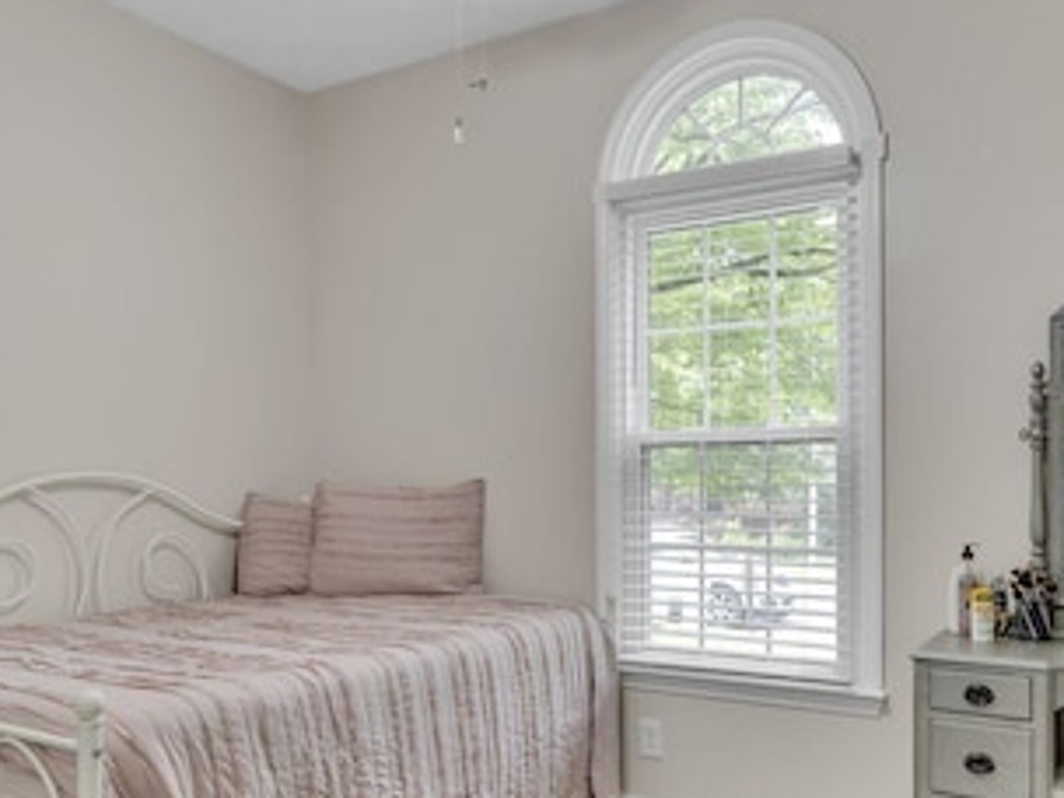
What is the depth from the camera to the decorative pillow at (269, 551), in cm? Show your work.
Opposite edges: (271, 495), (271, 596)
True size across the view ≈ 36.6 cm
Size in the image = 596 − 495 = 101 px
Focal length ≈ 990 px
Depth = focal length × true size ÷ size in the image = 990 × 36.6 ÷ 101 = 358.8 cm
